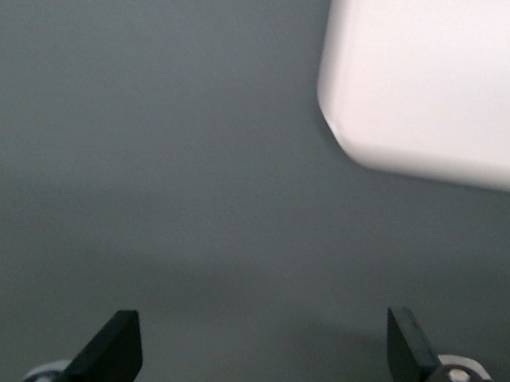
From the wrist cam's point of view, where is the tray near column 485, row 53 relative to the gripper's aim, horizontally and vertically, in centimetres? Number only. Use signs: + is right and down.
[+13.7, -13.3]
What's the along-axis gap between the gripper tips and the tray near column 485, row 53, in centimetres? Number only.
12.4
